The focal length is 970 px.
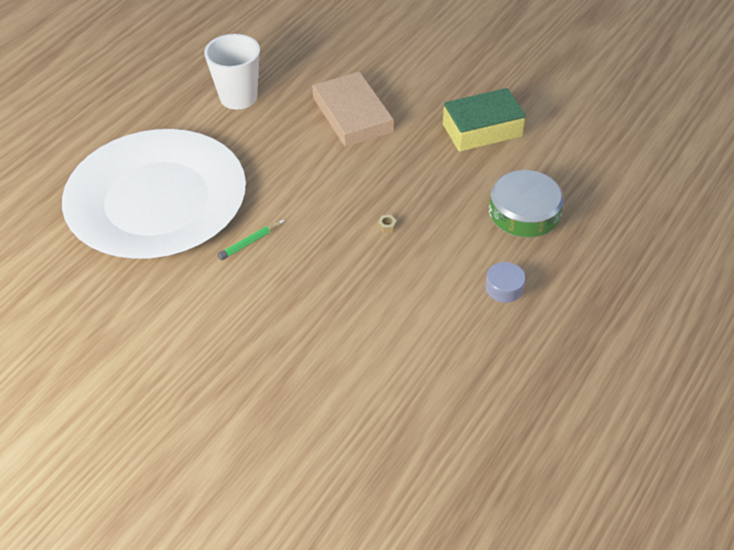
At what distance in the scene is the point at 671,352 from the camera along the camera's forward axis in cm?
102.2

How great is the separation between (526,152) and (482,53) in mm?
207

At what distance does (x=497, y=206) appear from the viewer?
111.8cm

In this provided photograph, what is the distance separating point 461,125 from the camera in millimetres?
1202

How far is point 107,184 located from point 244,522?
0.488 meters

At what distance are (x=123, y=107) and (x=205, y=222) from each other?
25.9 cm

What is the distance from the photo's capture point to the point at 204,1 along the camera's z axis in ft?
4.731

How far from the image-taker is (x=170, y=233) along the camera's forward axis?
44.62 inches

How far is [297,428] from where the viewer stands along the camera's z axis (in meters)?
0.967

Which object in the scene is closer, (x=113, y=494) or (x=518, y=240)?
(x=113, y=494)

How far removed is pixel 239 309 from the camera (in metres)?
1.066

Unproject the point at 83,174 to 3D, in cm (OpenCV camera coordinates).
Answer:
(-34.7, -12.3, 118.4)

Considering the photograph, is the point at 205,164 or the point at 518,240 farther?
the point at 205,164

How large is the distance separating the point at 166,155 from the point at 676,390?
2.195ft

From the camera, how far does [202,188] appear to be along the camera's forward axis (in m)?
1.182

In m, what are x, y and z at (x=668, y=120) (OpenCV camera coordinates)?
(0.393, -0.201, 1.260)
